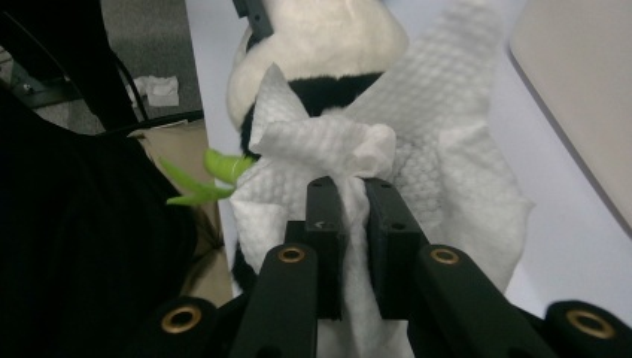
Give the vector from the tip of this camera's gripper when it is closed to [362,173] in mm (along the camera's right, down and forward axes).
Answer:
(7, -8, -4)

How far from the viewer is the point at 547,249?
0.236 metres

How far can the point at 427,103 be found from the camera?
11.7 centimetres

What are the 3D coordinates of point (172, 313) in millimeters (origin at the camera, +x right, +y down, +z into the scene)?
(-25, 23, 55)

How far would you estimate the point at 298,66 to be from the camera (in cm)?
16.8

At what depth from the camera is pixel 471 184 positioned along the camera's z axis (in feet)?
0.356

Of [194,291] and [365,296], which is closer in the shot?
[365,296]

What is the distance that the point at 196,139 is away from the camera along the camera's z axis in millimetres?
408

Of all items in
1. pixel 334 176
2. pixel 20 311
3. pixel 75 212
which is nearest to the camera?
pixel 334 176

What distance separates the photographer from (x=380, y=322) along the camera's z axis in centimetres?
7.9

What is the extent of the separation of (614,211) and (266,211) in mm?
286

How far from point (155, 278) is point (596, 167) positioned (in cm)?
40.5

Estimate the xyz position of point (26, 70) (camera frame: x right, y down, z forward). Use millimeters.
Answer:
(-1111, -414, 1235)

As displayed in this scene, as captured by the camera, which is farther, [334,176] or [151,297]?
[151,297]

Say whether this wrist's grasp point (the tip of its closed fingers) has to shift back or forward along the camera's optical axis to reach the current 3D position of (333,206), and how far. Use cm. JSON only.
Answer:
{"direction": "back", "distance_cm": 2.7}

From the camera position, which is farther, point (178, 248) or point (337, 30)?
point (178, 248)

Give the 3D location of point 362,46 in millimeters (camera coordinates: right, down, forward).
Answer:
(24, -68, 166)

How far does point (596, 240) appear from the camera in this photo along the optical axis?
0.779ft

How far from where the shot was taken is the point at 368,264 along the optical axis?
8.5cm

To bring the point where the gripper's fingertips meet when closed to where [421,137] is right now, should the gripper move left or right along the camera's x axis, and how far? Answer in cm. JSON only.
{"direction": "right", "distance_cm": 3.2}

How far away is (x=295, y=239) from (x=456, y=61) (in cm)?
7.7

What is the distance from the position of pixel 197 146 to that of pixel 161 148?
0.044 metres

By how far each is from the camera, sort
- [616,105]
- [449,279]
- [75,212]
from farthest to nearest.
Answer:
[75,212], [616,105], [449,279]

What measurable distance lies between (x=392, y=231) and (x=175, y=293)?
1.107ft

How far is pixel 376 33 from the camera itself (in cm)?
16.9

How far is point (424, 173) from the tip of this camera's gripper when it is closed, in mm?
34

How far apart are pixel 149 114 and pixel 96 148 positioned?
34.46 inches
